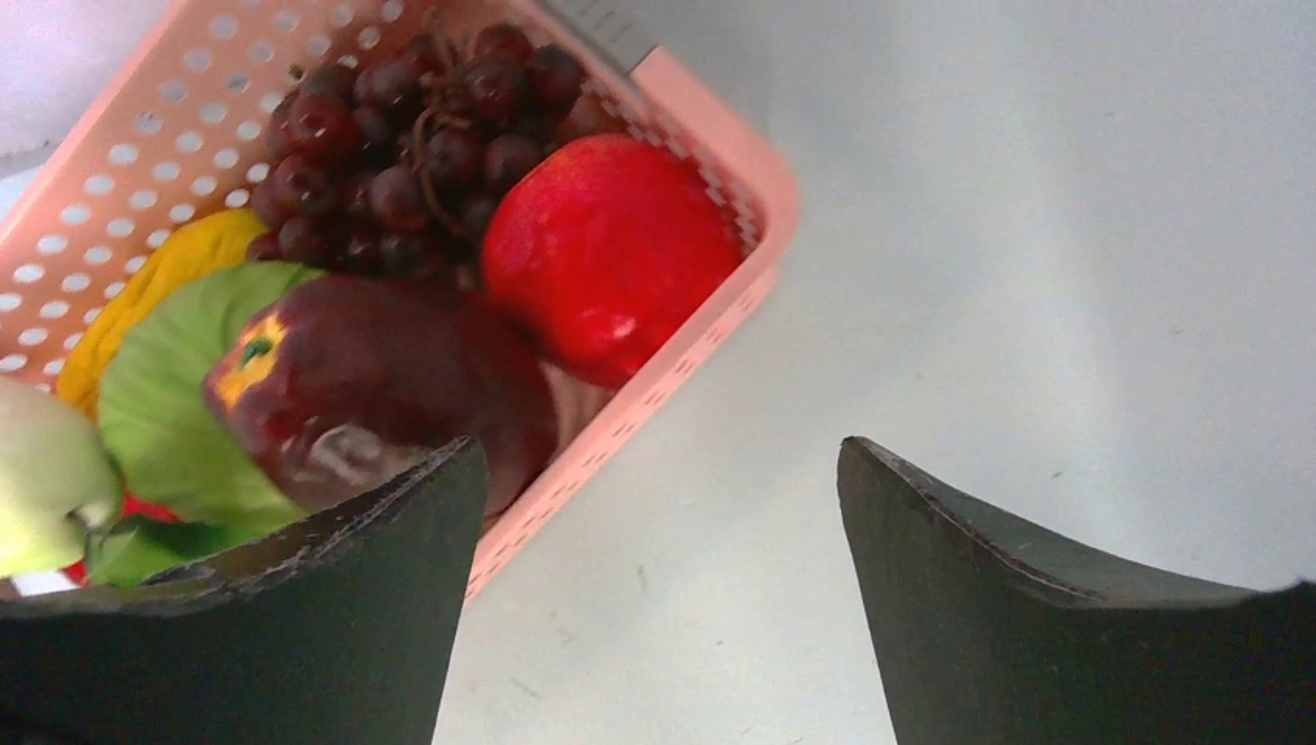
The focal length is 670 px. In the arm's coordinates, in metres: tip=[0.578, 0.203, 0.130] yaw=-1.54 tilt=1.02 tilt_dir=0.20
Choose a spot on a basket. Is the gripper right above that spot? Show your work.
Basket: pixel (157, 162)
Spot straight below the gripper: (739, 451)
Gap right in the image ~ -0.202 m
Gap up in the image ~ 0.106 m
Image right, in the arm's axes = (cos(yaw), sin(yaw)) = (cos(-1.54), sin(-1.54)) = (0.031, -1.000)
Image up, in the arm's axes = (-sin(yaw), cos(yaw)) = (1.000, 0.031)
Move = gap right * image right + gap up * image up = -0.202 * (0.031, -1.000) + 0.106 * (1.000, 0.031) = (0.100, 0.205) m
Target = tip + move = (0.578, 0.203) + (0.100, 0.205) = (0.678, 0.408) m
Length of the move = sqrt(0.100**2 + 0.205**2) = 0.228 m
Lined up (within 0.02 m)? 0.228 >= 0.02, so no
